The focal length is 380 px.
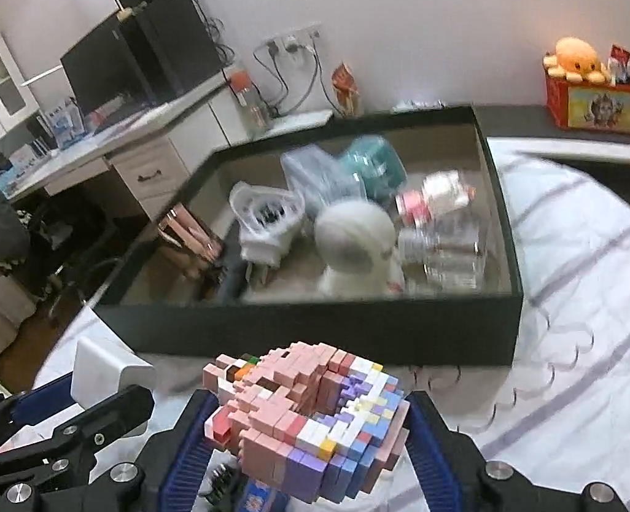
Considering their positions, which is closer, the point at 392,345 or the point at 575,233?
the point at 392,345

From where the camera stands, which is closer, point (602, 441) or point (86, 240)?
point (602, 441)

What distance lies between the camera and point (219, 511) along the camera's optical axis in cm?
15.4

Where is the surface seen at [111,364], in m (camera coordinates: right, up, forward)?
(-0.098, -0.050, 0.158)

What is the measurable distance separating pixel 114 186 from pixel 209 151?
124.3 cm

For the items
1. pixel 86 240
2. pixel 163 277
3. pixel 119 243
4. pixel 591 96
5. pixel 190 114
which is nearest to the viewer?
pixel 163 277

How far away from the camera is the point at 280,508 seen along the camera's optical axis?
5.89 inches

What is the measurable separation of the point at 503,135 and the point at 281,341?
1040 mm

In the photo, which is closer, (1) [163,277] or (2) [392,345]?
(2) [392,345]

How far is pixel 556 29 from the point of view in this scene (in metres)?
0.887

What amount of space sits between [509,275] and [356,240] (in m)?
0.081

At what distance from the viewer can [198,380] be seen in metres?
0.233

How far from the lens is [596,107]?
2.720 ft

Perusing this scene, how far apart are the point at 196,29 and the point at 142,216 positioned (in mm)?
1362

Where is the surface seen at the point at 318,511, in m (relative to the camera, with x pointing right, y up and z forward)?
(0.002, -0.119, 0.149)

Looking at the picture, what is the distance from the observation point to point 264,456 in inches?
3.22

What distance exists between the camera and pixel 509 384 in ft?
0.547

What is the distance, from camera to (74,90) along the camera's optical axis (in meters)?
1.448

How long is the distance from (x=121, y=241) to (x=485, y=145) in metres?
2.315

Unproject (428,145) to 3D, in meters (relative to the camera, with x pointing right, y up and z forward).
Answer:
(0.106, 0.106, 0.336)

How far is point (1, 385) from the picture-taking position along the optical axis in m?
1.536

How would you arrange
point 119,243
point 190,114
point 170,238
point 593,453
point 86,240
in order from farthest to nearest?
1. point 119,243
2. point 86,240
3. point 190,114
4. point 170,238
5. point 593,453

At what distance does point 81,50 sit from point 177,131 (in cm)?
85.0
